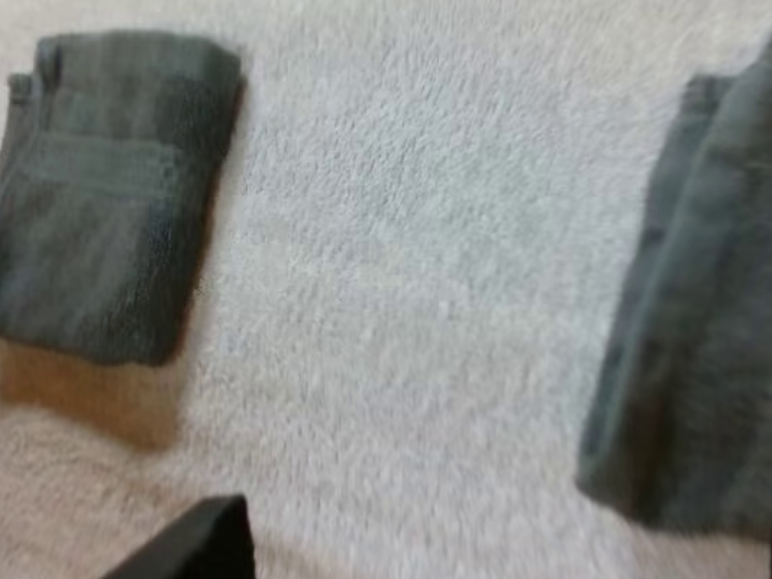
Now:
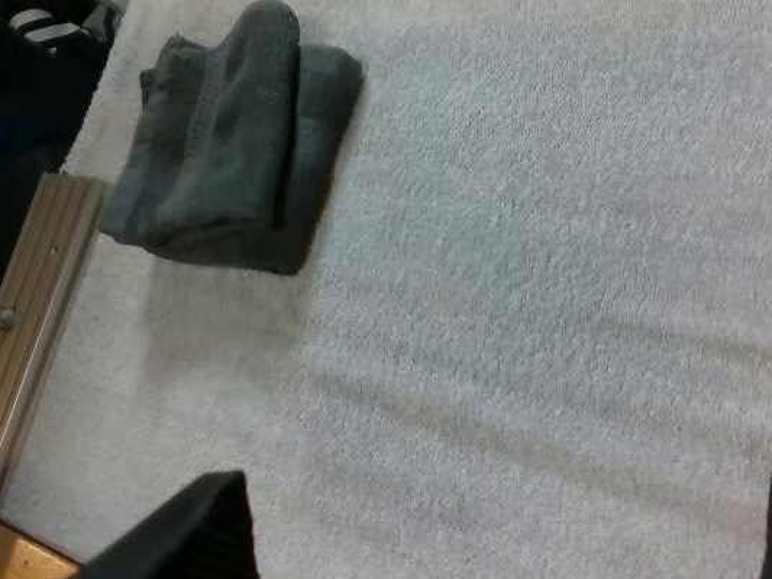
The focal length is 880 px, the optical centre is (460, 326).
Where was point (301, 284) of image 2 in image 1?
[181, 379]
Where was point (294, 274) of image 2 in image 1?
[169, 364]
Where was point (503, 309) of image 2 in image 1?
[467, 448]
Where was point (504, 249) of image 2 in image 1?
[464, 357]
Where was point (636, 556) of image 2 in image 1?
out of view
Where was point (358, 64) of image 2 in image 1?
[234, 58]
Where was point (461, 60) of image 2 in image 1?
[384, 57]
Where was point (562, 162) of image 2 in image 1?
[544, 229]
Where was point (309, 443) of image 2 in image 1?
out of view
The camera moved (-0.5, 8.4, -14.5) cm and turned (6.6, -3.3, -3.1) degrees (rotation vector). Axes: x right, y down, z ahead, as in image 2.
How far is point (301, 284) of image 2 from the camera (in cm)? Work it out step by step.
Same point in image 1: (181, 379)
Lens distortion: small
With the camera's turn undone = (181, 379) rotated by (-6.6, 3.3, 3.1) degrees = (228, 466)
Parallax in y = 466 − 284 = 182 px
Pixels from centre = 466 − 326 = 140 px
Depth = (focal length × move down − pixels from centre × move ahead) ÷ parallax = (880 × 8.4 − 140 × (-14.5)) ÷ 182 = (7392 − (-2030)) ÷ 182 = 9422 ÷ 182 = 51.8 cm
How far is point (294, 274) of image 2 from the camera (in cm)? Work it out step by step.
Same point in image 1: (169, 364)
Lens distortion: small
With the camera's turn undone = (169, 364) rotated by (-6.6, 3.3, 3.1) degrees = (217, 451)
Parallax in y = 451 − 274 = 177 px
Pixels from centre = 451 − 326 = 125 px
Depth = (focal length × move down − pixels from centre × move ahead) ÷ parallax = (880 × 8.4 − 125 × (-14.5)) ÷ 177 = (7392 − (-1812.5)) ÷ 177 = 9204.5 ÷ 177 = 52.0 cm
